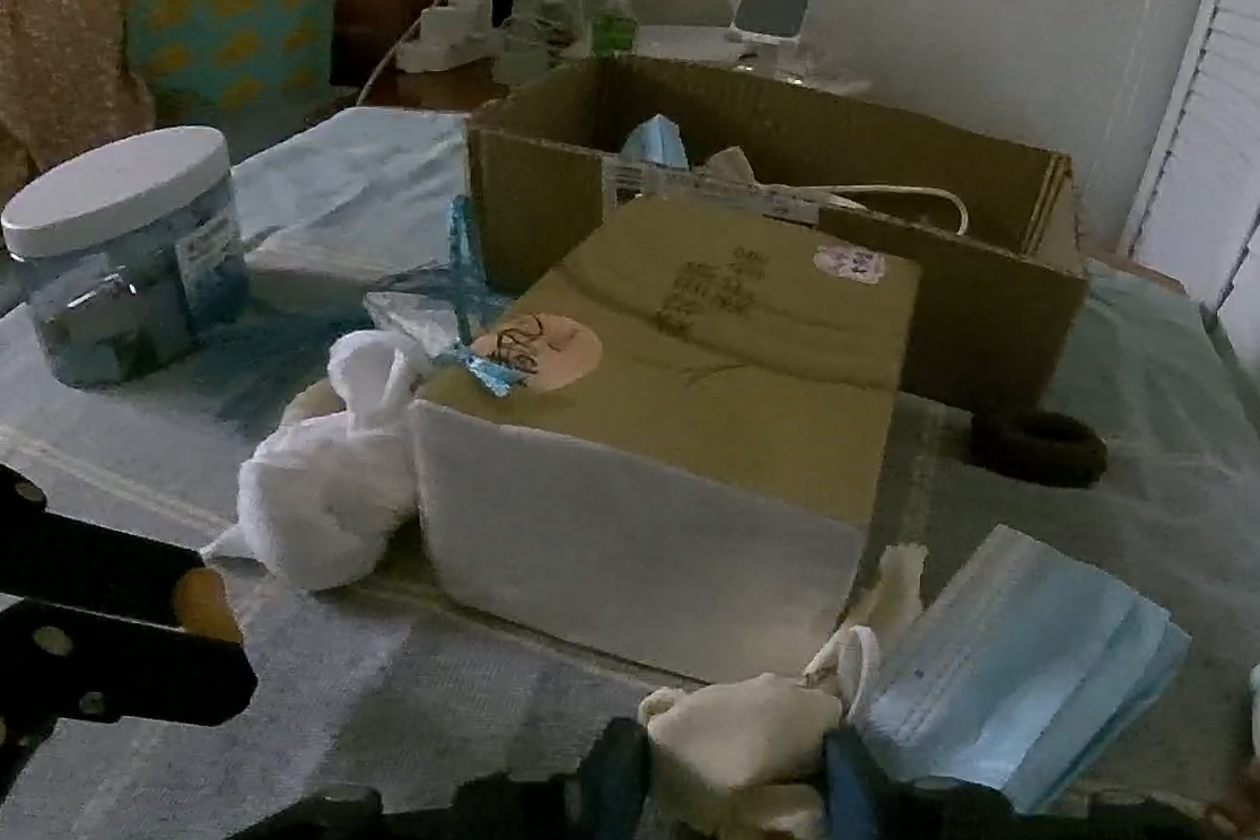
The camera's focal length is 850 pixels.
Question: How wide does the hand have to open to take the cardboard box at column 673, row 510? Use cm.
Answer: 9.1 cm, roughly.

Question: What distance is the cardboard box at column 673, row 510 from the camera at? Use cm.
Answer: 15.9 cm.

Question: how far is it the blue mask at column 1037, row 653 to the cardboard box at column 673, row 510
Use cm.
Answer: That's roughly 8.5 cm.

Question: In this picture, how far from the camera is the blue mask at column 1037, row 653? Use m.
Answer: Estimated at 0.176 m.

